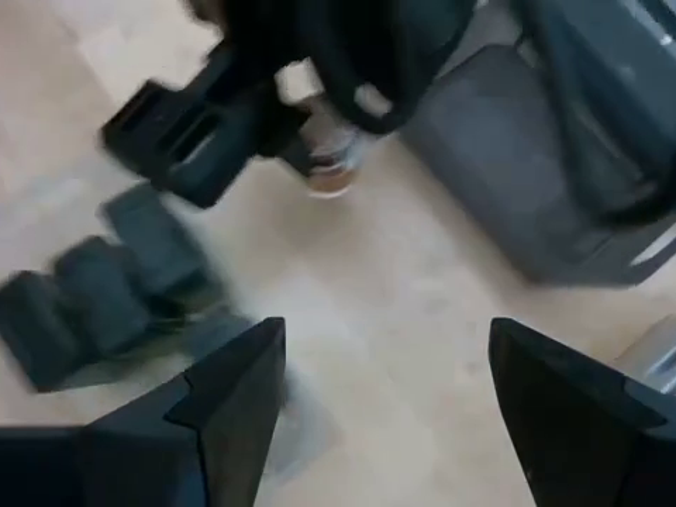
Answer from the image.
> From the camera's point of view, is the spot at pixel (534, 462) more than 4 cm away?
Yes.
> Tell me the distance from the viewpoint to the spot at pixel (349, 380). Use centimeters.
30.2
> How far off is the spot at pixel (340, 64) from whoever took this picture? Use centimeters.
15.4
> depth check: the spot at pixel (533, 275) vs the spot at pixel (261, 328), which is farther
spot at pixel (533, 275)
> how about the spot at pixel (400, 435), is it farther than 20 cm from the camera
Yes.
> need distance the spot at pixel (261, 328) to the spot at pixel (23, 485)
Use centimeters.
6.1
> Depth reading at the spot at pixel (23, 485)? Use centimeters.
3.6
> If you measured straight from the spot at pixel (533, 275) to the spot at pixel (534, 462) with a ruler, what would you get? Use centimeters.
25.9
